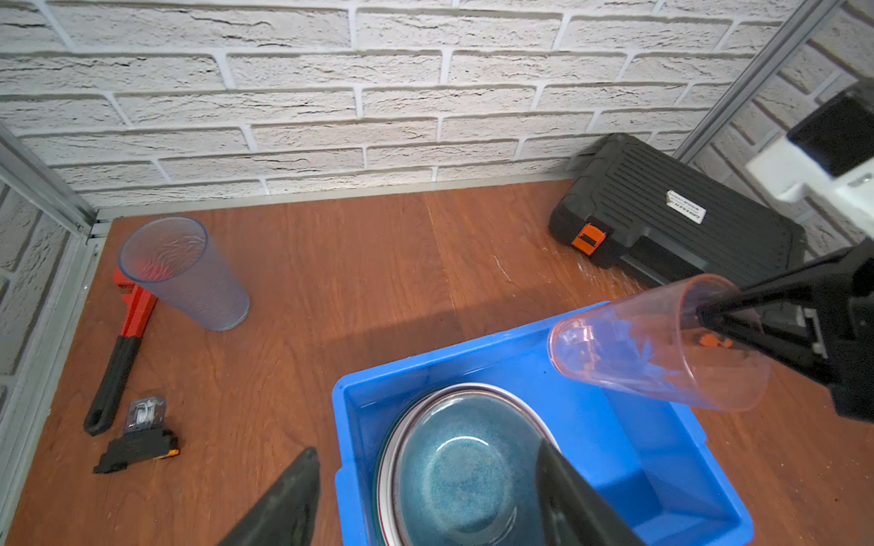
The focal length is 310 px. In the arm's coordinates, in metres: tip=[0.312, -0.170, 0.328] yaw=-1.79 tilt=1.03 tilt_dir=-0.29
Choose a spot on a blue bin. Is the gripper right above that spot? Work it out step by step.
Blue bin: at (629, 440)
Going straight down, the gripper lands at: (403, 479)
Error right in the image ≈ 0.303 m
Error up in the image ≈ 0.041 m
Image right, in the arm's axes = (cos(yaw), sin(yaw)) = (cos(-1.79), sin(-1.79)) = (-0.217, -0.976)
Image up, in the arm's axes = (-sin(yaw), cos(yaw)) = (0.976, -0.217)
Move = error right · image right + error up · image up = 0.303 · (-0.217, -0.976) + 0.041 · (0.976, -0.217) = (-0.026, -0.305) m
New position = tip + move = (0.312, -0.170) + (-0.026, -0.305) = (0.286, -0.475) m
Distance to move = √((-0.026)² + (-0.305)²) = 0.306 m
Lined up (within 0.02 m)? 0.306 ≥ 0.02, so no
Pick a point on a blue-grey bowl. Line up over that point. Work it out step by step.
Blue-grey bowl: at (456, 495)
Going straight down, the gripper lands at: (403, 479)
Error right in the image ≈ 0.054 m
Error up in the image ≈ -0.012 m
Image right, in the arm's axes = (cos(yaw), sin(yaw)) = (cos(-1.79), sin(-1.79)) = (-0.217, -0.976)
Image up, in the arm's axes = (-sin(yaw), cos(yaw)) = (0.976, -0.217)
Move = error right · image right + error up · image up = 0.054 · (-0.217, -0.976) + (-0.012) · (0.976, -0.217) = (-0.023, -0.050) m
New position = tip + move = (0.312, -0.170) + (-0.023, -0.050) = (0.289, -0.220) m
Distance to move = √((-0.023)² + (-0.050)²) = 0.055 m
Already lined up (within 0.02 m)? 0.055 ≥ 0.02, so no
